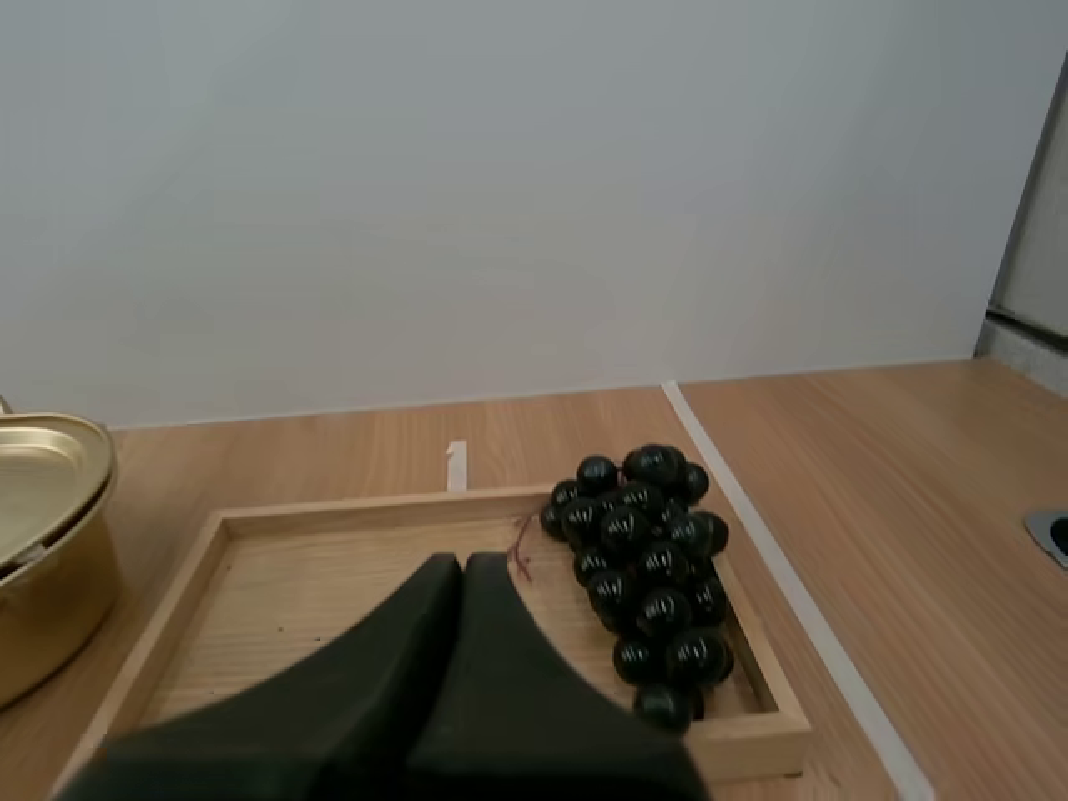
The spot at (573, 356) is 5 cm above the table.
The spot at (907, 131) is 20 cm above the table.
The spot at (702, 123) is 21 cm above the table.
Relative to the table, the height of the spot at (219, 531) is 2 cm.
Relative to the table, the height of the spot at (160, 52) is 26 cm.
